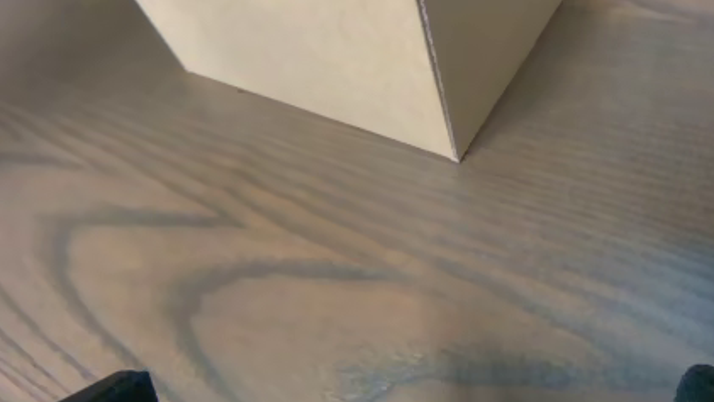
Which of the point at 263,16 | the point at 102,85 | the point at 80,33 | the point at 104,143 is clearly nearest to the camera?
the point at 263,16

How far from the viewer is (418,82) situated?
0.708 feet

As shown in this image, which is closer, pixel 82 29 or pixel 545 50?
pixel 545 50

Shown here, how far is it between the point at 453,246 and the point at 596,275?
0.187 ft

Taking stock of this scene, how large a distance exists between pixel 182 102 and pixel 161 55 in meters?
0.056

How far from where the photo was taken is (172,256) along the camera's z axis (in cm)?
26.7

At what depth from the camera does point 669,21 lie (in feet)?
0.858

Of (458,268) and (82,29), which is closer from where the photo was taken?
(458,268)

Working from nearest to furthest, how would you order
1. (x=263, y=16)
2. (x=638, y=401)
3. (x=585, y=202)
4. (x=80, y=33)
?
(x=638, y=401) < (x=585, y=202) < (x=263, y=16) < (x=80, y=33)

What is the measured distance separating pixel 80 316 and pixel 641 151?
26.1 cm

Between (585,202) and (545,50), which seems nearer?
(585,202)

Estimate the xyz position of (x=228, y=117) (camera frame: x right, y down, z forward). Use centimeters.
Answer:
(-7.0, -4.6, 31.2)

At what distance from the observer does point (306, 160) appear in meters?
0.278

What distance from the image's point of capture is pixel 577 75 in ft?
0.848

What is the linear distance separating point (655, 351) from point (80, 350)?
0.774 ft

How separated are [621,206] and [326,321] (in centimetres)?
12.8

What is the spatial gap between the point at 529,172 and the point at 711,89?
91 millimetres

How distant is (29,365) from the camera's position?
0.841 feet

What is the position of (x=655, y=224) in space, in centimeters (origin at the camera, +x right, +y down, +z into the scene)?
(11.7, 0.9, 20.4)

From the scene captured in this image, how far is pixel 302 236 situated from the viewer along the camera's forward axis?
9.89 inches

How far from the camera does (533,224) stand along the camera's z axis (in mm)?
220

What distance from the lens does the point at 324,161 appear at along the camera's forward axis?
27.3 cm

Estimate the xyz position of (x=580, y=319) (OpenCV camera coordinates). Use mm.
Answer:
(82, 43, 193)
